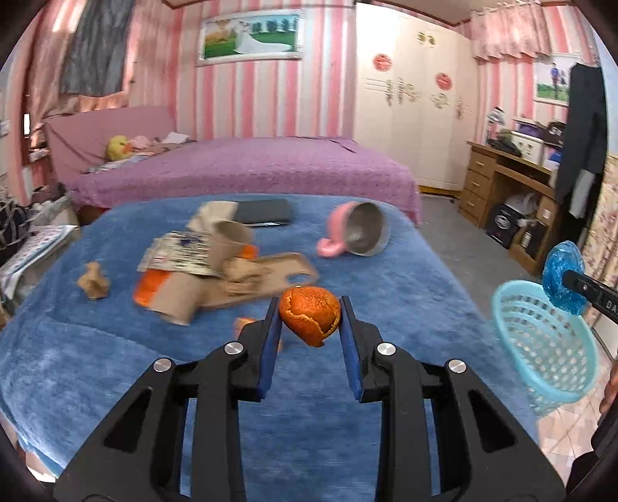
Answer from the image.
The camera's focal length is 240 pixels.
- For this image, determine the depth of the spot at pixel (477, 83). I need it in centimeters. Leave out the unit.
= 182.5
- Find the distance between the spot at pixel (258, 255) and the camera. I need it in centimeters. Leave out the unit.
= 34.3
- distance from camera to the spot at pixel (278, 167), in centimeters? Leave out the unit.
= 101.9
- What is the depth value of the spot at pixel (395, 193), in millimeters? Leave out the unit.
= 1057
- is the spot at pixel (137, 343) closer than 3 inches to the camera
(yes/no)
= no
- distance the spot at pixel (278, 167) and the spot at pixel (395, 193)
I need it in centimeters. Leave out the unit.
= 55.3
